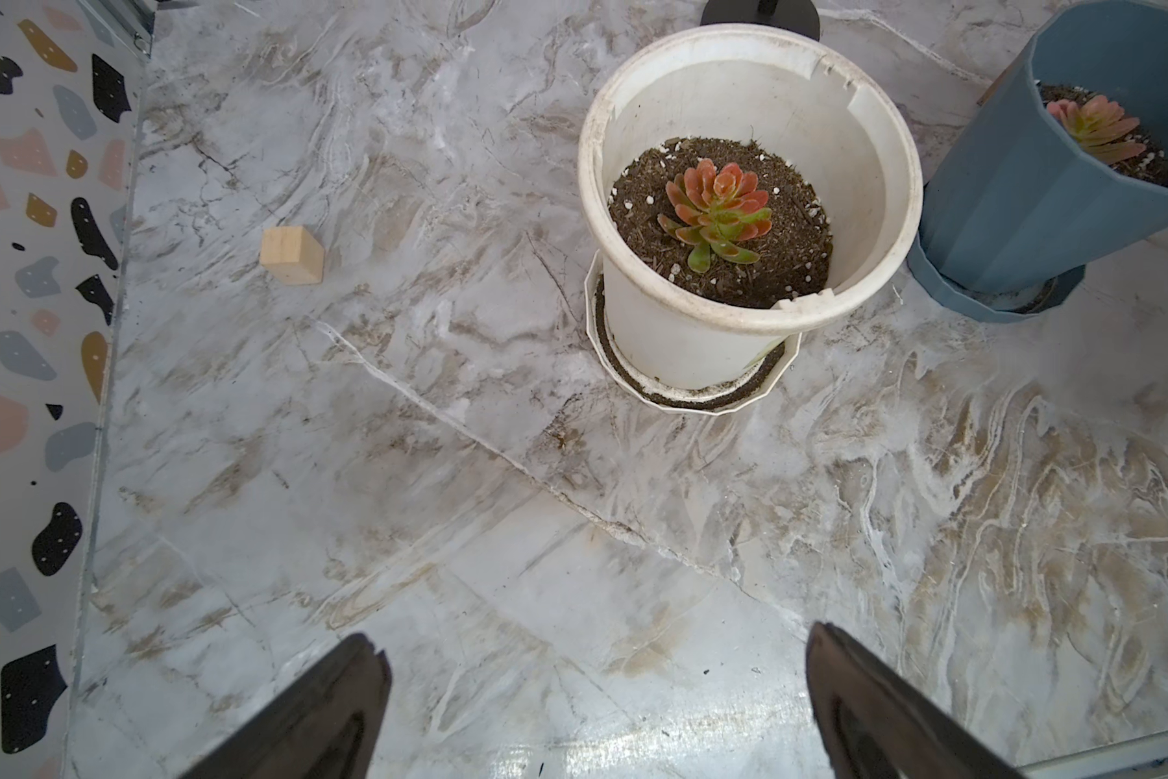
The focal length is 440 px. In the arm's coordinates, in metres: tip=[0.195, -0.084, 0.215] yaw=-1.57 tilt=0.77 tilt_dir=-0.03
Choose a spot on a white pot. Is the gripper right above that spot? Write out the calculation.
White pot: pixel (740, 82)
Going straight down, the gripper lands at: (586, 582)
Gap right in the picture: about 0.083 m
Gap up in the picture: about 0.254 m
Picture right, in the arm's axes = (cos(yaw), sin(yaw)) = (cos(-1.57), sin(-1.57)) = (0.001, -1.000)
Picture up, in the arm's axes = (-sin(yaw), cos(yaw)) = (1.000, 0.001)
Move = gap right * picture right + gap up * picture up = 0.083 * (0.001, -1.000) + 0.254 * (1.000, 0.001) = (0.254, -0.083) m
New position = tip + move = (0.195, -0.084) + (0.254, -0.083) = (0.449, -0.167) m
Distance to move = sqrt(0.254^2 + (-0.083)^2) = 0.267 m
Lined up (within 0.02 m)? 0.267 >= 0.02, so no
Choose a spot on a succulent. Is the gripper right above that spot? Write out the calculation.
Succulent: pixel (717, 201)
Going straight down, the gripper lands at: (586, 582)
Gap right in the picture: about 0.070 m
Gap up in the picture: about 0.192 m
Picture right, in the arm's axes = (cos(yaw), sin(yaw)) = (cos(-1.57), sin(-1.57)) = (0.001, -1.000)
Picture up, in the arm's axes = (-sin(yaw), cos(yaw)) = (1.000, 0.001)
Move = gap right * picture right + gap up * picture up = 0.070 * (0.001, -1.000) + 0.192 * (1.000, 0.001) = (0.192, -0.070) m
New position = tip + move = (0.195, -0.084) + (0.192, -0.070) = (0.387, -0.154) m
Distance to move = sqrt(0.192^2 + (-0.070)^2) = 0.204 m
Lined up (within 0.02 m)? 0.204 >= 0.02, so no
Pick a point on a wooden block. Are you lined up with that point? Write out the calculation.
Wooden block: pixel (294, 252)
Going straight down, the gripper lands at: (586, 582)
Gap right in the picture: about -0.220 m
Gap up in the picture: about 0.218 m
Picture right, in the arm's axes = (cos(yaw), sin(yaw)) = (cos(-1.57), sin(-1.57)) = (0.001, -1.000)
Picture up, in the arm's axes = (-sin(yaw), cos(yaw)) = (1.000, 0.001)
Move = gap right * picture right + gap up * picture up = -0.220 * (0.001, -1.000) + 0.218 * (1.000, 0.001) = (0.218, 0.220) m
New position = tip + move = (0.195, -0.084) + (0.218, 0.220) = (0.413, 0.136) m
Distance to move = sqrt(0.218^2 + 0.220^2) = 0.310 m
Lined up (within 0.02 m)? 0.310 >= 0.02, so no
